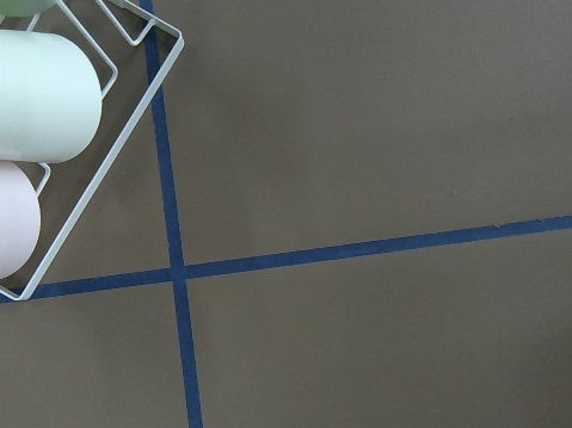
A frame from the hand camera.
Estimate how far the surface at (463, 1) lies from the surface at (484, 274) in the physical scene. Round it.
Around 8 in, point to point.

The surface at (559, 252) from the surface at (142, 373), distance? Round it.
Just about 12 in.

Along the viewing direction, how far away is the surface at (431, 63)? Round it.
I'd say 17 in.

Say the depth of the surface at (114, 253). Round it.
16 in, roughly.

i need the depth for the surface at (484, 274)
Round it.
I'd say 16 in.

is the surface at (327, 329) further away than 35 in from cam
No.

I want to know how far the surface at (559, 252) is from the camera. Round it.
The surface at (559, 252) sits about 16 in away.

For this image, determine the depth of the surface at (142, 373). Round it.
15 in.

